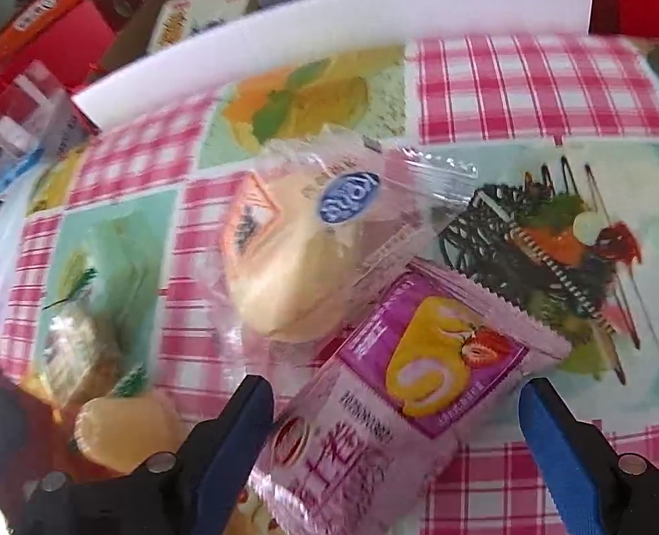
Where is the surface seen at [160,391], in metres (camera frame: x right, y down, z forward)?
(-0.081, 0.057, 0.175)

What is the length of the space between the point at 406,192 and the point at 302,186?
0.031 metres

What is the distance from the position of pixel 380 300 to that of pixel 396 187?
3.4 centimetres

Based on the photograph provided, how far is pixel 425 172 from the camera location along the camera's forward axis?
0.113 metres

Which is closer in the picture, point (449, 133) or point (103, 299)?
point (449, 133)

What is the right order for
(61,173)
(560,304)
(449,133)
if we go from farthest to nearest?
(61,173)
(449,133)
(560,304)

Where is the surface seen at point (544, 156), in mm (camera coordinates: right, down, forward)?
(90, -48, 151)

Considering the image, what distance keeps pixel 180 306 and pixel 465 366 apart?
0.451 feet

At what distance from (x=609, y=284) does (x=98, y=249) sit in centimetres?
26.8

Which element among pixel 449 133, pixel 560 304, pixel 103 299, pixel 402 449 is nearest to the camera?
pixel 402 449

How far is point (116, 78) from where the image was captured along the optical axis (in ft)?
0.890

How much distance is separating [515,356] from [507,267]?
4.7cm

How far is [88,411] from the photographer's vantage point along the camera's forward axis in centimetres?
14.0

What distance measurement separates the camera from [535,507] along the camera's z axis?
0.107m

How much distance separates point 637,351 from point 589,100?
0.390 feet

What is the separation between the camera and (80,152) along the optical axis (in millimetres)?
277

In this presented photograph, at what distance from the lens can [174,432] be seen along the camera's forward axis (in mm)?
161

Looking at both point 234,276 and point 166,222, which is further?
point 166,222

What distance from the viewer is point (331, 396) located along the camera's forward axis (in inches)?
4.35

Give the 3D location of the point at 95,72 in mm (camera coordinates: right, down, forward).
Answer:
(-232, -183, 312)

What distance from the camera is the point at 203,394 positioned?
16.7 cm

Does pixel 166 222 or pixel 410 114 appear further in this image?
pixel 166 222

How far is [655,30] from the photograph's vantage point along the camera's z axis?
19.1cm
